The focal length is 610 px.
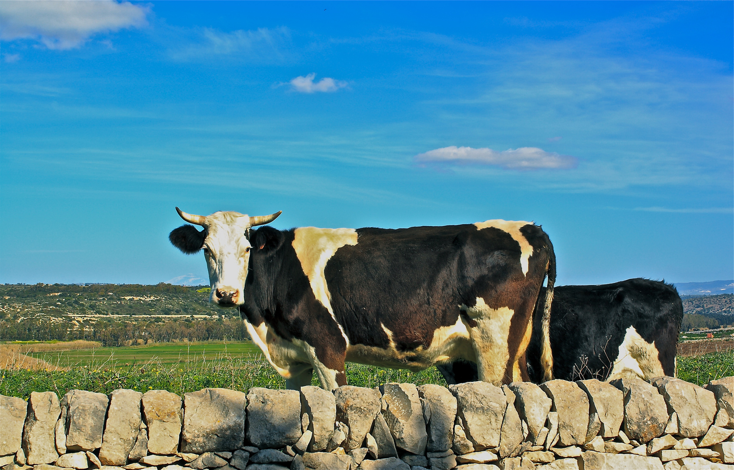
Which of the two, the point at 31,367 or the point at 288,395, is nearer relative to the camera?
the point at 288,395

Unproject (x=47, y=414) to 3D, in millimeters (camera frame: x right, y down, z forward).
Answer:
(-2889, 1623, 5496)

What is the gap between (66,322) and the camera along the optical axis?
27438mm

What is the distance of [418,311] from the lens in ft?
25.5

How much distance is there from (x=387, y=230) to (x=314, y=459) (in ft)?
12.0

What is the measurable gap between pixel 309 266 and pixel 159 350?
10.9m

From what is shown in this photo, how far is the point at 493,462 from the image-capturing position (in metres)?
6.00

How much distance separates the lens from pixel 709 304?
65.9 meters

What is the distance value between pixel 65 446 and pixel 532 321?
18.8ft

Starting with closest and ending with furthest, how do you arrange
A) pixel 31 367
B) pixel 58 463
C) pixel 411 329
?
pixel 58 463, pixel 411 329, pixel 31 367

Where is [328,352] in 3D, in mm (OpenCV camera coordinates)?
(-487, 1473, 7609)

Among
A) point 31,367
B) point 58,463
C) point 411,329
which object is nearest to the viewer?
point 58,463

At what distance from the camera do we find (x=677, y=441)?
636cm

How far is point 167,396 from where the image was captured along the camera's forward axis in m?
5.71

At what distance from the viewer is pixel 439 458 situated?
5.86 metres

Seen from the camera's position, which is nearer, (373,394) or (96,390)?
(373,394)

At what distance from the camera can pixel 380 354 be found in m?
7.93

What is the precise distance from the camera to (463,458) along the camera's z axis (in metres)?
5.92

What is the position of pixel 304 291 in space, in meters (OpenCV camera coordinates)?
(-0.81, 0.73, 7.85)

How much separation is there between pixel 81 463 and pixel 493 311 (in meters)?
4.89

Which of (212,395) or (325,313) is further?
(325,313)

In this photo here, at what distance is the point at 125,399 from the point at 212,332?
21.9 meters

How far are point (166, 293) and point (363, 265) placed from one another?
33872 mm
